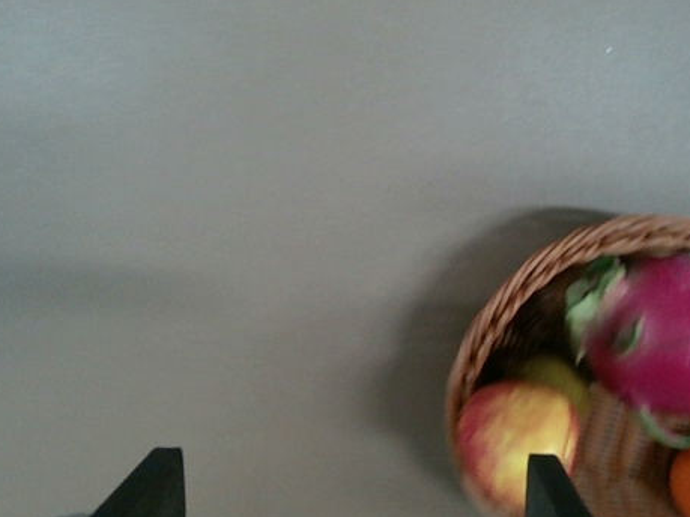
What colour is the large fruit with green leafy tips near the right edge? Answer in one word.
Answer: Pink
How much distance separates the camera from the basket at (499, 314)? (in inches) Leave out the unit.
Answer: 13.6
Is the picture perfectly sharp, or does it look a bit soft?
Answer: The picture looks a bit soft and slightly blurry.
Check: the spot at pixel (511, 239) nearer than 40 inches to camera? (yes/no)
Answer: Yes.
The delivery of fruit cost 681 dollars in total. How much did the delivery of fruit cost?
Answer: The delivery of fruit cost 681 dollars.
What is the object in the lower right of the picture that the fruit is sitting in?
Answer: It is a woven wicker basket.
